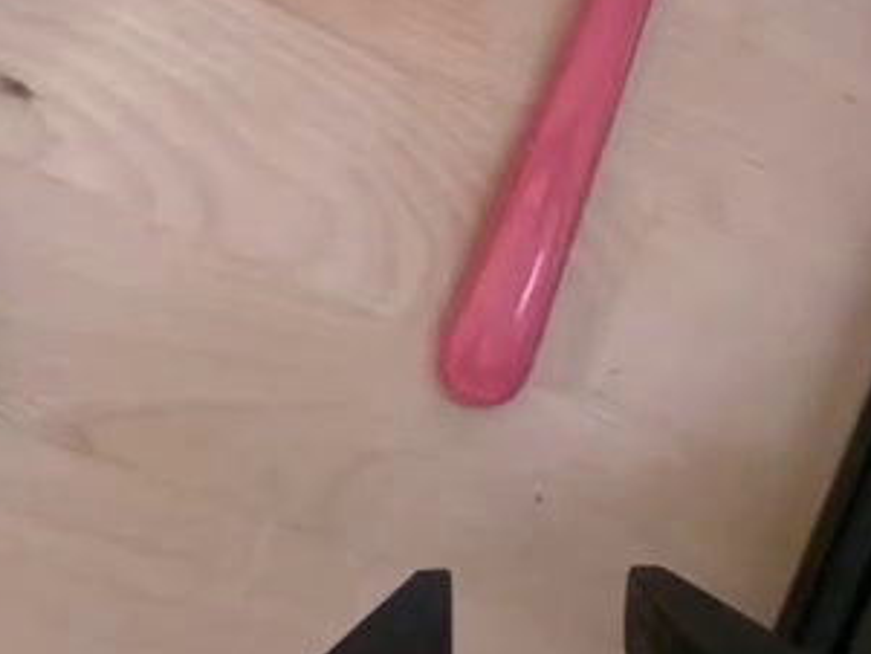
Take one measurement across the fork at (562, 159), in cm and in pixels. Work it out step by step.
Actual span ≈ 1.6 cm
Endpoints: (520, 145), (597, 172)
Span in the image = √((597 - 520)² + (172 - 145)²) = 82 px
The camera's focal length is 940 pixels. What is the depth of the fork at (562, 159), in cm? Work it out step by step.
Distance = focal length · actual span / span in the image = 940 · 1.6 / 82 = 18.3 cm
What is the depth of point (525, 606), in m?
0.195
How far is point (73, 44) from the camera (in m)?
0.168
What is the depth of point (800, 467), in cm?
20.4
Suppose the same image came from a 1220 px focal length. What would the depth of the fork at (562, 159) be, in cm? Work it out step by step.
Distance = focal length · actual span / span in the image = 1220 · 1.6 / 82 = 23.8 cm
